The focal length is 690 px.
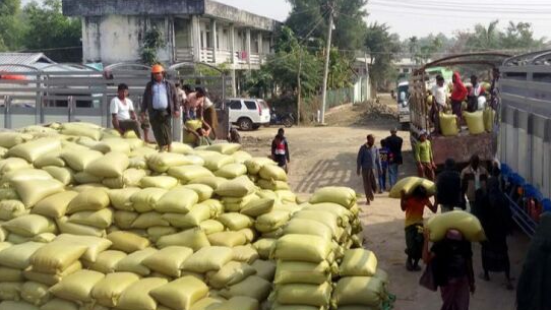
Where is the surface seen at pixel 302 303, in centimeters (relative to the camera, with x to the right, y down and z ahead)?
(22, 124, 578)

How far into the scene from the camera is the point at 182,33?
30985 millimetres

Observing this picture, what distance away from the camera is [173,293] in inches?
225

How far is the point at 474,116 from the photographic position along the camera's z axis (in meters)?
12.3

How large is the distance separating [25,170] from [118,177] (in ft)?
3.21

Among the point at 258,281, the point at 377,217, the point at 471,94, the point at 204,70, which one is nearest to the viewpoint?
the point at 258,281

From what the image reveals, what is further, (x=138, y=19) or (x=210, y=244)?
(x=138, y=19)

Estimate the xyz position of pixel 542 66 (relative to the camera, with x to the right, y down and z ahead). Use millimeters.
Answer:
(2501, -829, 6592)

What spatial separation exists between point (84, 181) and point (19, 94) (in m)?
6.35

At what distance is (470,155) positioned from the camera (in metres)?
12.0

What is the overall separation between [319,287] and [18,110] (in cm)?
887

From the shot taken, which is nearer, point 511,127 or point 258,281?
point 258,281

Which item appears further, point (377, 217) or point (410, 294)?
point (377, 217)

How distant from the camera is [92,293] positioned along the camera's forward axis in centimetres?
584

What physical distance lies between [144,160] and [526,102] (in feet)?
13.6

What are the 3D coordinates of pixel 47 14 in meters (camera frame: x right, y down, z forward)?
(-14.09, -8.66, 42.69)

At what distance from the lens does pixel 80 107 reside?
12414mm

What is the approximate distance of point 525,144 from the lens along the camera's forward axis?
747 cm

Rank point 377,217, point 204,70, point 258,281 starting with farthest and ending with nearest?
point 204,70
point 377,217
point 258,281

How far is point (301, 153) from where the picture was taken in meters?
18.8

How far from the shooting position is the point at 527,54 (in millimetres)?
8384

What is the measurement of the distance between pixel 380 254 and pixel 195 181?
261 cm

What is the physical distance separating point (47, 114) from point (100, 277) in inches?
284
